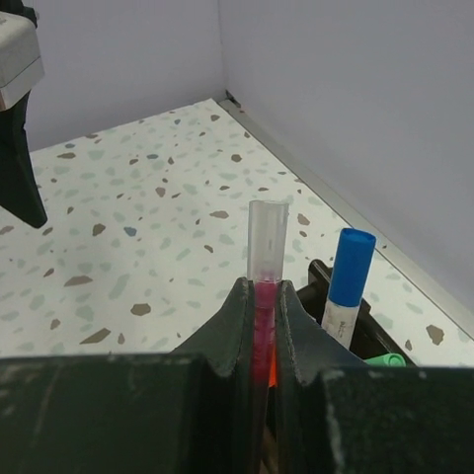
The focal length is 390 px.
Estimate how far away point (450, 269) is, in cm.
38.8
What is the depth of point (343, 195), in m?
0.501
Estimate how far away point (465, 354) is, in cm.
33.3
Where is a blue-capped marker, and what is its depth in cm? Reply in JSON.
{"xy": [355, 246], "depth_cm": 15.8}
